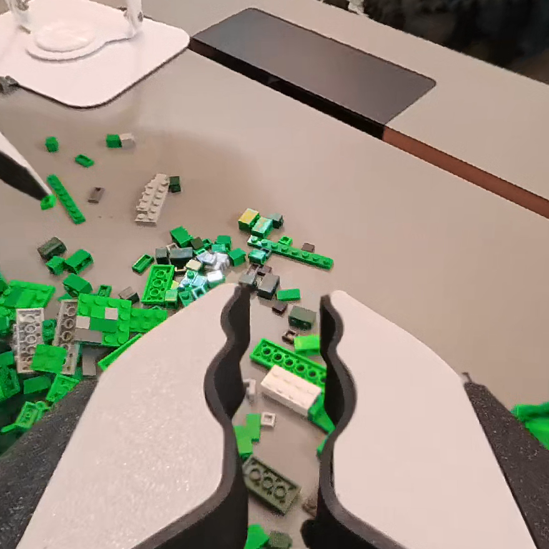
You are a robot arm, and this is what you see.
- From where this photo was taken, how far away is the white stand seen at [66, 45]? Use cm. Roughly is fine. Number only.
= 56
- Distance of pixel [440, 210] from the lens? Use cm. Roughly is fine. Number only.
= 40
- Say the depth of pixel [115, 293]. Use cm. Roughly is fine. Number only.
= 35
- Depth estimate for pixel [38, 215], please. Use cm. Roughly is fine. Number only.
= 40
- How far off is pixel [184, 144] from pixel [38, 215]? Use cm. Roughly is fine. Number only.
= 14
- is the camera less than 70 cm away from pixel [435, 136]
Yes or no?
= Yes.
